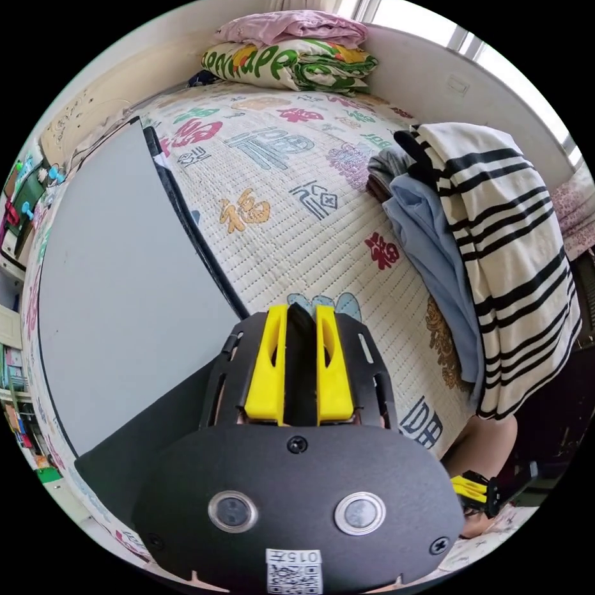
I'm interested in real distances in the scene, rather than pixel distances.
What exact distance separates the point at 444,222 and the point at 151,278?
0.42 metres

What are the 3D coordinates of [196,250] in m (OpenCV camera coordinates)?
(-0.144, -0.067, 0.230)

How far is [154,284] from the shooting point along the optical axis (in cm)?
20.7

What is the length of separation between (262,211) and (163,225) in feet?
0.56

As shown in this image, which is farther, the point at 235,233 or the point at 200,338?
the point at 235,233

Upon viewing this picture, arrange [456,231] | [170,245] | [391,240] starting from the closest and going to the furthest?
[456,231]
[170,245]
[391,240]

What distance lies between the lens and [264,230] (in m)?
0.26

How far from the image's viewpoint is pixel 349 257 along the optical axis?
0.863 feet

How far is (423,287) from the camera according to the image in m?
0.26

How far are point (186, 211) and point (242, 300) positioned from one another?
0.616 feet

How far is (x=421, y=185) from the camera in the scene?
18.6 cm

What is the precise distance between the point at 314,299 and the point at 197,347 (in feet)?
0.53

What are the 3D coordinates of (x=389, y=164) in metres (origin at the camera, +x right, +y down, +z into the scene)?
(0.159, -0.235, 0.240)

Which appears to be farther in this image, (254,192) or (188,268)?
(254,192)

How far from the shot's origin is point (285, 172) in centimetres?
30.8

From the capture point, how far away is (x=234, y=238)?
0.25 m

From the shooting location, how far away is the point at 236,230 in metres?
0.26

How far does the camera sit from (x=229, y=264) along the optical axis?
239 mm

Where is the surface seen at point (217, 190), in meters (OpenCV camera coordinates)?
(-0.146, -0.195, 0.278)

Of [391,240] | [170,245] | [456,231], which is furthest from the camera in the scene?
[391,240]

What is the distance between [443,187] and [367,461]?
27.2cm

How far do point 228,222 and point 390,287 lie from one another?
0.27m
